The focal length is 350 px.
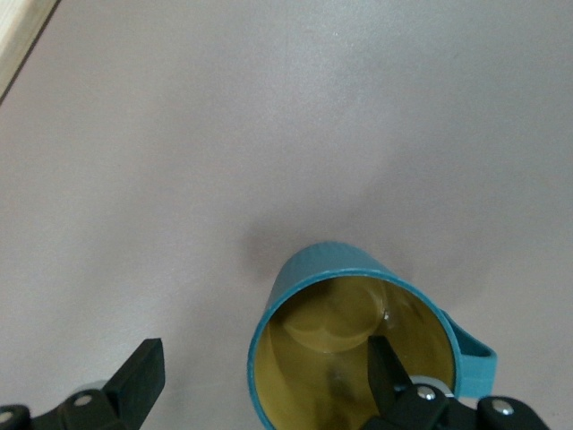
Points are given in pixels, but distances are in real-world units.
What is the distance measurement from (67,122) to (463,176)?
26.3 cm

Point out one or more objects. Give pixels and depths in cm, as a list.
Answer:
- teal cup (359, 340): 21.6 cm

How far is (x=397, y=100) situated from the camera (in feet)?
0.724

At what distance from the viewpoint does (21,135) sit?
23.0 cm

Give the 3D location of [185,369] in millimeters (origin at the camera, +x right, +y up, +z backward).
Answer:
(-71, -106, -239)

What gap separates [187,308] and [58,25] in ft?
0.671

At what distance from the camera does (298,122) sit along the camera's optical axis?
0.224 m

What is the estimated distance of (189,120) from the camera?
22.6 centimetres

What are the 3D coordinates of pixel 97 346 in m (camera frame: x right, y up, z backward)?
(-0.134, -0.091, -0.240)

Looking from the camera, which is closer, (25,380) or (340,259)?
(340,259)

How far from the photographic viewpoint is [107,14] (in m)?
0.223

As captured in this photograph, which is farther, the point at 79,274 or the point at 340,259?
the point at 79,274

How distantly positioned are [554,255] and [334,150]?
6.25 inches

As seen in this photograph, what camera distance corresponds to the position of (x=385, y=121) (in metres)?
0.222

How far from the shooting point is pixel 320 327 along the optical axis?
21.8cm

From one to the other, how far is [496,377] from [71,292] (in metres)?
0.295

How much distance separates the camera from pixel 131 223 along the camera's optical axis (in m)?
0.232

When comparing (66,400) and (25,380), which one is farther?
(25,380)
